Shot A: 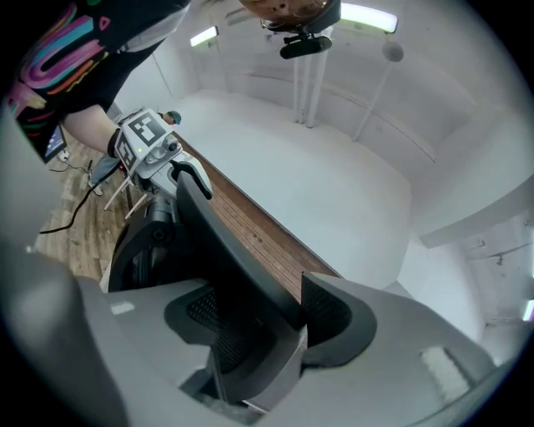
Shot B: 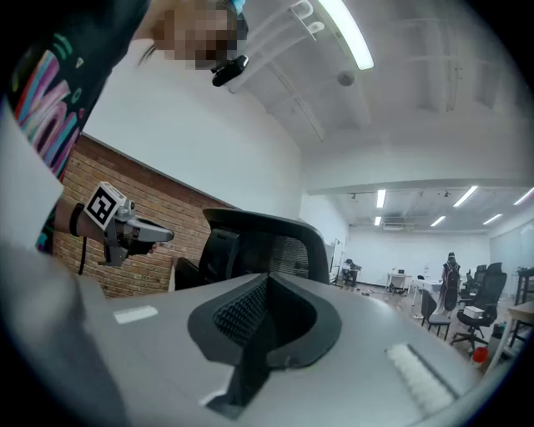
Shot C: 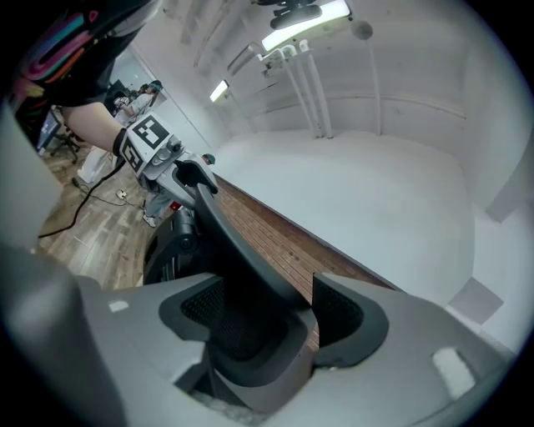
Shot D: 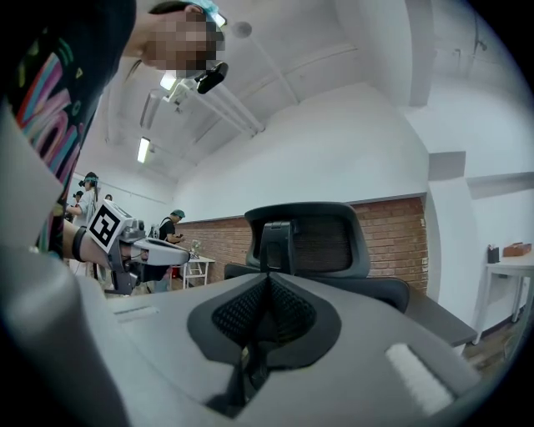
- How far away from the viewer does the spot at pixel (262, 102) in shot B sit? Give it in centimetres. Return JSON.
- {"result_cm": 160.6}
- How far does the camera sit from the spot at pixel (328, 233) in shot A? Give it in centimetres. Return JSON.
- {"result_cm": 104.7}
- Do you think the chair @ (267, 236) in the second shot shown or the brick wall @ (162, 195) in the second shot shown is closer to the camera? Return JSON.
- {"result": "chair"}
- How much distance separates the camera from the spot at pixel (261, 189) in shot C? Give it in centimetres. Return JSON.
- {"result_cm": 162.7}
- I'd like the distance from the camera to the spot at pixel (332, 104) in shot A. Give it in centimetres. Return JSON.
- {"result_cm": 131.9}
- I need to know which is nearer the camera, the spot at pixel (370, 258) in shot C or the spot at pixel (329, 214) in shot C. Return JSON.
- {"result": "spot at pixel (370, 258) in shot C"}
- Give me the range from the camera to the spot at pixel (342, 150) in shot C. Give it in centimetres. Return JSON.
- {"result_cm": 132.6}
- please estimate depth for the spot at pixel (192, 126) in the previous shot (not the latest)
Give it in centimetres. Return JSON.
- {"result_cm": 346.2}
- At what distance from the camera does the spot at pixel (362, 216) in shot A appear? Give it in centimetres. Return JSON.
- {"result_cm": 107.3}
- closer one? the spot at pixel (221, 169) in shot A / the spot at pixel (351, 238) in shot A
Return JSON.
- {"result": "spot at pixel (351, 238) in shot A"}
